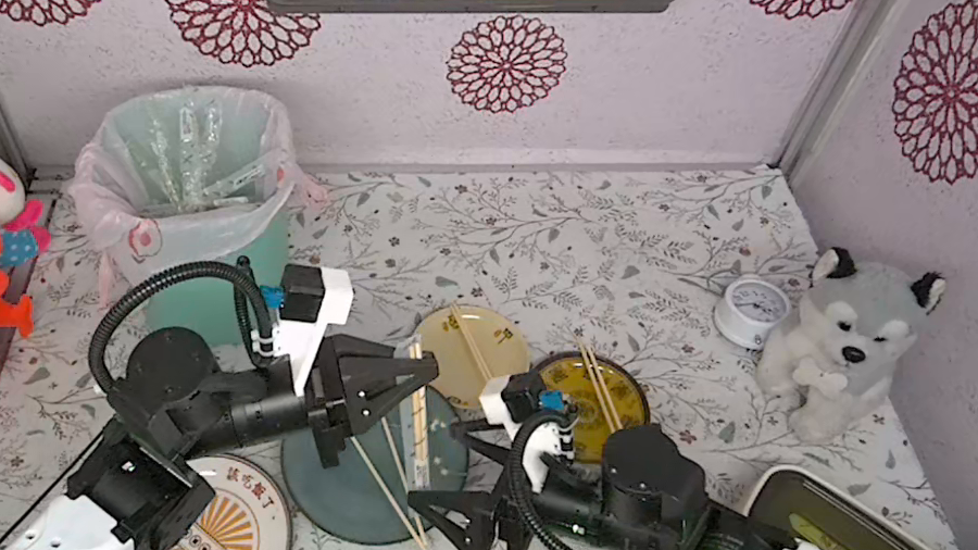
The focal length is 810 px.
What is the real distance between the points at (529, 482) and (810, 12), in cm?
80.8
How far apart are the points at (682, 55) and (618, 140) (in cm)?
16.9
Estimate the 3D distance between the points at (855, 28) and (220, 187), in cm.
85.8
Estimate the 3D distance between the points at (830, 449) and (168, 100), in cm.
87.9
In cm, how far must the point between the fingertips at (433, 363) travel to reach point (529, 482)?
12.9
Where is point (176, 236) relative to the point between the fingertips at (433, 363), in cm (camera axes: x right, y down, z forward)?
-24.7, -10.1, 20.5
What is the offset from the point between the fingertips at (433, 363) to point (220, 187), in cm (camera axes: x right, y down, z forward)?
-22.1, -15.9, 30.6
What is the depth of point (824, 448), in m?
0.95
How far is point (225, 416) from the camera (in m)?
0.59
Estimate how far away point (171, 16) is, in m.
1.07
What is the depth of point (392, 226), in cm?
117.8
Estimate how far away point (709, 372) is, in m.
1.02
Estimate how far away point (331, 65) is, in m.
1.14
